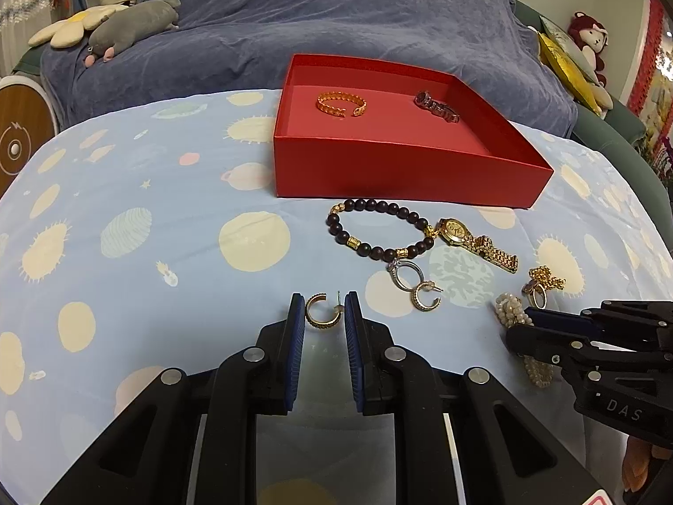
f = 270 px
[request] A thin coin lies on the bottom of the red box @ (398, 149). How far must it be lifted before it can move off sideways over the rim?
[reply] 0.05 m.
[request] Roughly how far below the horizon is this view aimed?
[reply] 53 degrees.
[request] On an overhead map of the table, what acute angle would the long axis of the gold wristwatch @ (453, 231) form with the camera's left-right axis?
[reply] 23 degrees.
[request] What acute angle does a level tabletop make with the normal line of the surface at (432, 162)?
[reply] 0 degrees.
